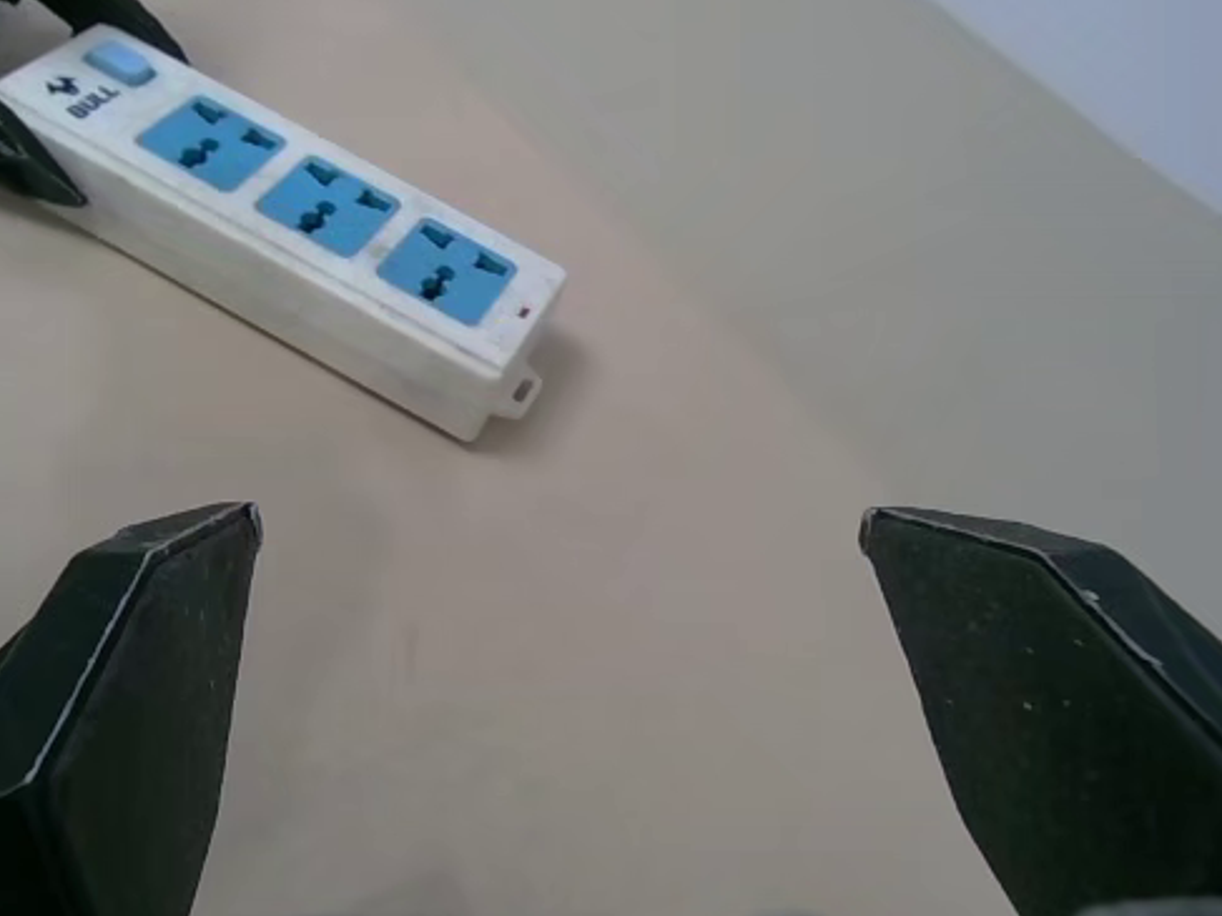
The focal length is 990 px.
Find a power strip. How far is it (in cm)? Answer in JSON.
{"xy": [352, 264], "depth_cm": 27.1}
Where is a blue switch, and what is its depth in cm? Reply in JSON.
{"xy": [116, 61], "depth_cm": 28.9}
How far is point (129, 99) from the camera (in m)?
0.286
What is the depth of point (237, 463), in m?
0.269
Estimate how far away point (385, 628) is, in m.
0.253
